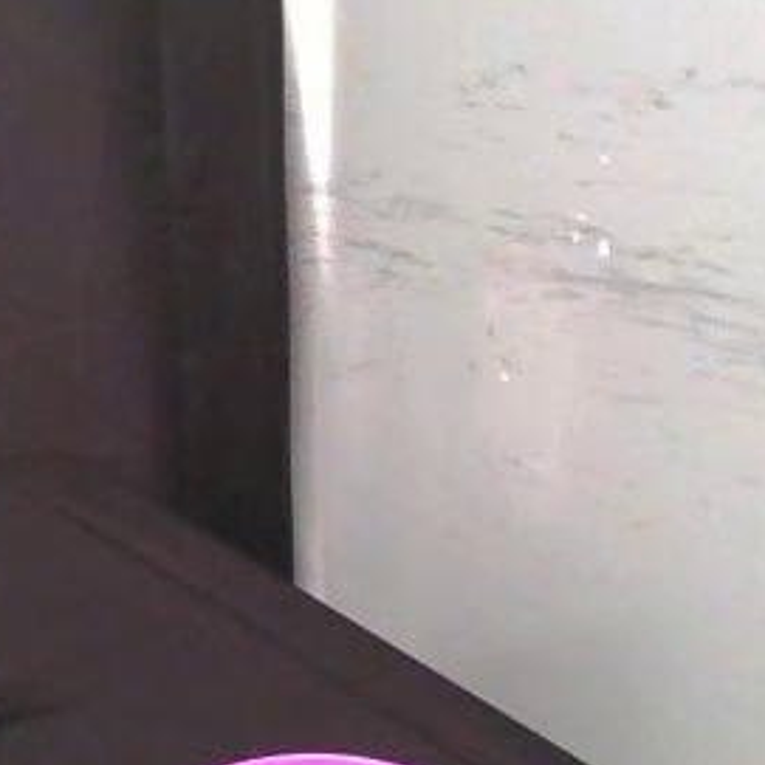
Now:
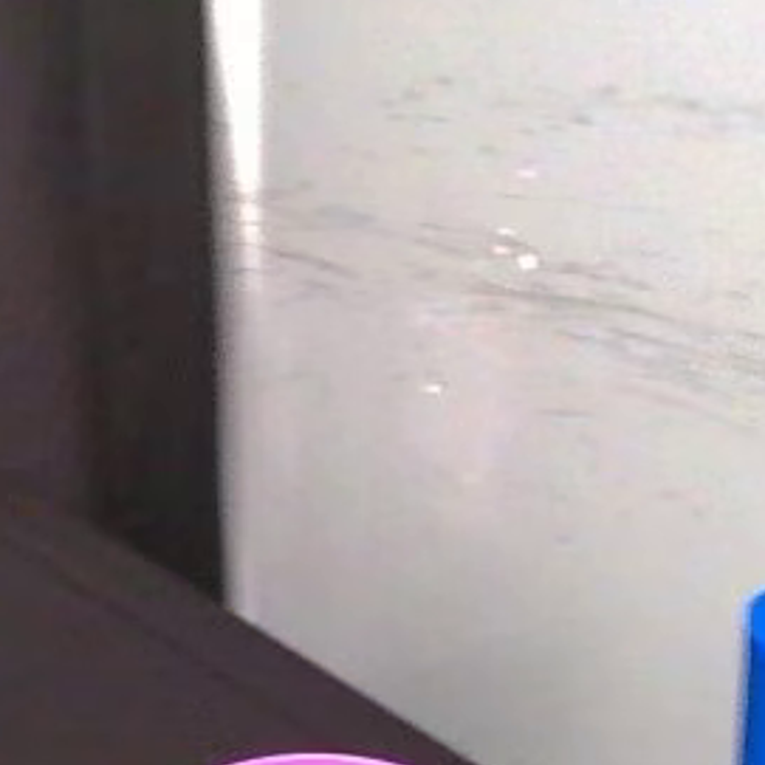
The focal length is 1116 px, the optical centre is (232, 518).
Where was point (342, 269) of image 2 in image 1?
[415, 258]
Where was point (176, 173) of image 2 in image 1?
[249, 163]
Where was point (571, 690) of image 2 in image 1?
[644, 678]
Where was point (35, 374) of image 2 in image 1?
[110, 361]
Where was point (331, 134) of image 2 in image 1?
[404, 122]
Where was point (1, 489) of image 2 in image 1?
[77, 474]
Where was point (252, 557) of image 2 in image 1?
[321, 546]
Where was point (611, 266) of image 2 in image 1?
[689, 251]
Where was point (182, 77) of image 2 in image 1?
[256, 68]
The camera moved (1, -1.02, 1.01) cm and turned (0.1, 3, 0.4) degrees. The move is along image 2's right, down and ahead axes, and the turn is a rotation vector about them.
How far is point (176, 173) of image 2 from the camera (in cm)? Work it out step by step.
Match in image 1: (249, 163)
Lens distortion: small
Corrected for the turn = (249, 163) rotated by (-0.1, -3, -0.4) degrees = (188, 165)
Shift in x = 188 - 176 = 12 px
Pixels from centre = 188 - 232 = -44 px
Depth = (focal length · move right - pixels from centre · move ahead) / shift = (1116 · 1 - (-44) · 1.01) / 12 = (1116 - (-44.44)) / 12 = 1160.44 / 12 = 96.7 cm
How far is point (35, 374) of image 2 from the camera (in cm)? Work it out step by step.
Match in image 1: (110, 361)
Lens distortion: small
Corrected for the turn = (110, 361) rotated by (-0.1, -3, -0.4) degrees = (49, 363)
Shift in x = 49 - 35 = 14 px
Pixels from centre = 49 - 232 = -183 px
Depth = (focal length · move right - pixels from centre · move ahead) / shift = (1116 · 1 - (-183) · 1.01) / 14 = (1116 - (-184.83)) / 14 = 1300.83 / 14 = 92.9 cm
